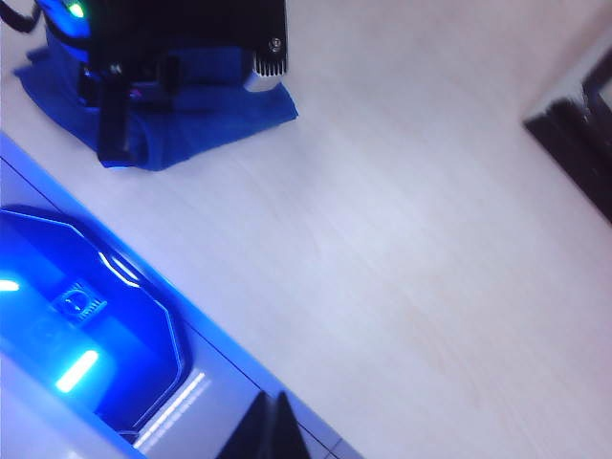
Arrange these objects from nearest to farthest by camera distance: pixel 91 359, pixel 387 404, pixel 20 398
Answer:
1. pixel 20 398
2. pixel 387 404
3. pixel 91 359

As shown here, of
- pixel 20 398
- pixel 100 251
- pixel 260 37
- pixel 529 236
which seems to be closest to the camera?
pixel 260 37

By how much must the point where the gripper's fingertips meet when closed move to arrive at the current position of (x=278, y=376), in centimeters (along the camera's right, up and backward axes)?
(-1.8, -8.5, -26.3)

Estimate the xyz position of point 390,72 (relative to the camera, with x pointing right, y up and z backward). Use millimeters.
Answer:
(71, 140, -391)

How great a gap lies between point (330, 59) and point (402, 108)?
77mm

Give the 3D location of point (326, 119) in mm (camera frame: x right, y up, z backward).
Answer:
(13, 95, -377)

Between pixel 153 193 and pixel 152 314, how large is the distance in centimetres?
73.0

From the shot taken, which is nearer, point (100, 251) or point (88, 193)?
point (88, 193)

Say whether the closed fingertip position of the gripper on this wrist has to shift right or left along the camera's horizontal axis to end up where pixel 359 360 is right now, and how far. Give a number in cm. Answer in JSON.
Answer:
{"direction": "right", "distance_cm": 5.0}

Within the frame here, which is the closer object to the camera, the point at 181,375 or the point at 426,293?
the point at 426,293

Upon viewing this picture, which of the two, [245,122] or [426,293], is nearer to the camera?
[245,122]

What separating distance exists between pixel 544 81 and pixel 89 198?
1.382 feet

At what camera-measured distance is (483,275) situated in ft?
1.311

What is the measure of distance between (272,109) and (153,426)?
98.0cm

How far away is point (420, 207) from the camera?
39.0 centimetres

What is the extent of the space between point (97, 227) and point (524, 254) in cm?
92.5

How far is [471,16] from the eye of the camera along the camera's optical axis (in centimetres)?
40.9

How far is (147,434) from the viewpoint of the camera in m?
1.059

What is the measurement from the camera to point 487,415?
0.395 metres

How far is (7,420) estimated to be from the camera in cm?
31.4

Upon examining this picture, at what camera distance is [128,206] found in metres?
0.341

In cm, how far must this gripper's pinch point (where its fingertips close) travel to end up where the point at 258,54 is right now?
20.5

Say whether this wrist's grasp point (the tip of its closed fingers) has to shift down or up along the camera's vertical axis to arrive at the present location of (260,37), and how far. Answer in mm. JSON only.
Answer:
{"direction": "up", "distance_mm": 146}

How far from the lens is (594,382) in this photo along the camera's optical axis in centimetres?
41.8

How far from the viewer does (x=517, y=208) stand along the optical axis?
1.343 ft

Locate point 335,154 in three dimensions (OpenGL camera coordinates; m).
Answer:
(0.021, 0.064, -0.377)

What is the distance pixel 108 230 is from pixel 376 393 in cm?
25.7
